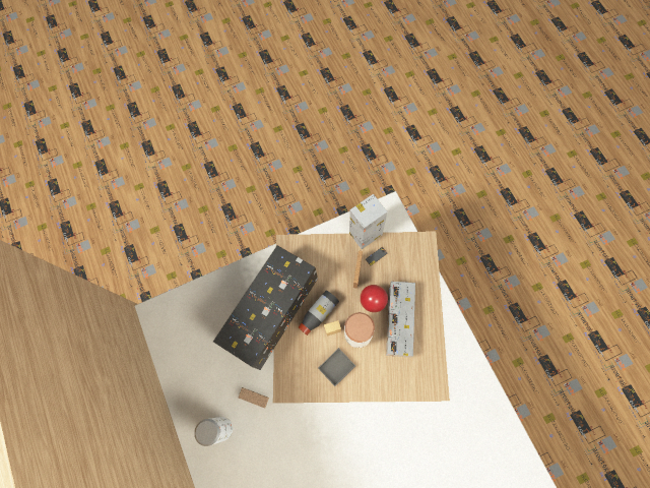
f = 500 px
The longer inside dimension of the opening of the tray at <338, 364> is 64 mm.
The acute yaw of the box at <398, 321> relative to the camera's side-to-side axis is 85 degrees.
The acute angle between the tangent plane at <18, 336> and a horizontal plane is 90 degrees.
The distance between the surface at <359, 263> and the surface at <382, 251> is 92 mm.
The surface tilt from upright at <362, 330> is 90 degrees.
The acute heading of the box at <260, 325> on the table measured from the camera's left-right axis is 58 degrees.
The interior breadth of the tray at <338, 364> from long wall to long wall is 53 mm.
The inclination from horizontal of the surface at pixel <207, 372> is 0 degrees.
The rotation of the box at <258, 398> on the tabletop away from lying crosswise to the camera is 20 degrees.
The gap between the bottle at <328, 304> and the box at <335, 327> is 11 mm.
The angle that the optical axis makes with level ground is 72 degrees.
